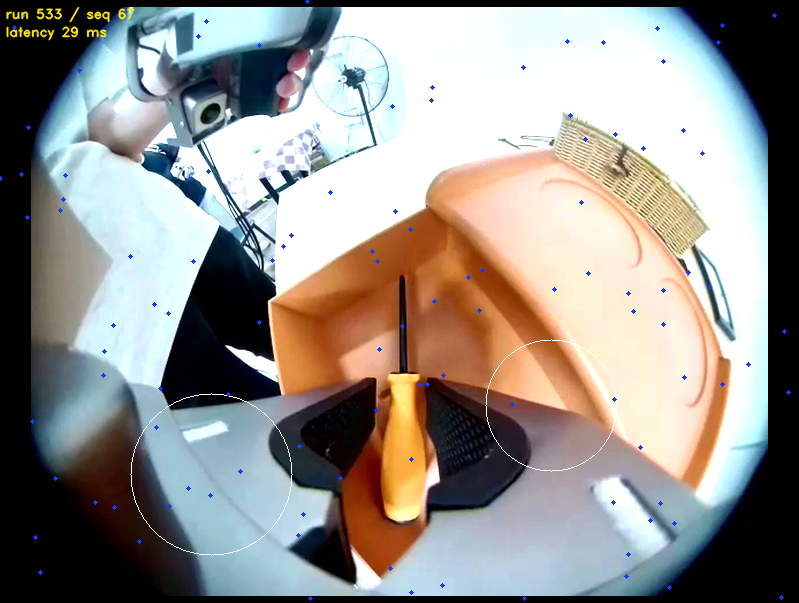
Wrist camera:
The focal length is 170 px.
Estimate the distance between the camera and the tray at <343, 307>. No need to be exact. 14 cm
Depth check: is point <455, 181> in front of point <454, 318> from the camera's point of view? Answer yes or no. Yes
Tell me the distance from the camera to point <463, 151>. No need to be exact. 25 cm
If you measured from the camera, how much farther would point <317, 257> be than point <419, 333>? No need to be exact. 6 cm
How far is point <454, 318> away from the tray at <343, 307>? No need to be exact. 9 cm
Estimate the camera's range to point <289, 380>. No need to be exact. 8 cm
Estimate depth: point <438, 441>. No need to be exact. 8 cm
